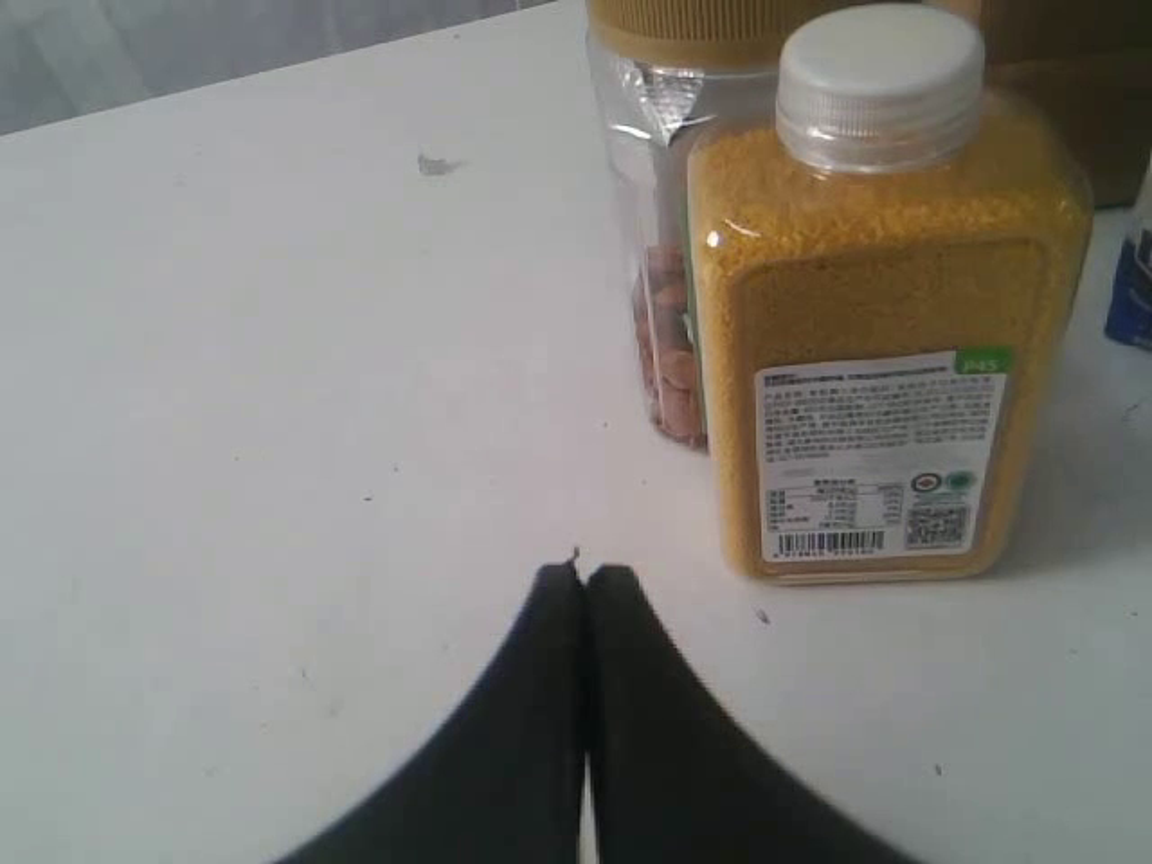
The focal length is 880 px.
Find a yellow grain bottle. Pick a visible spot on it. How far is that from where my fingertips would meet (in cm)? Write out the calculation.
Where the fingertips would meet: at (586, 628), depth ~ 12.0 cm
Yellow grain bottle: at (890, 238), depth ~ 18.1 cm
Forward = object depth - fingertip depth = 18.1 - 12.0 = 6.1 cm
Right of the fingertips ~ 6.2 cm
Down from the fingertips ~ -6.3 cm
Total distance = sqrt(forward**2 + right**2 + down**2) = sqrt(6.1**2 + 6.2**2 + (-6.3)**2) = 10.7 cm
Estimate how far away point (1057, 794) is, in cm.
21.5
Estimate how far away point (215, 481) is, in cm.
34.5
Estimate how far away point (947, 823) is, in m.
0.21
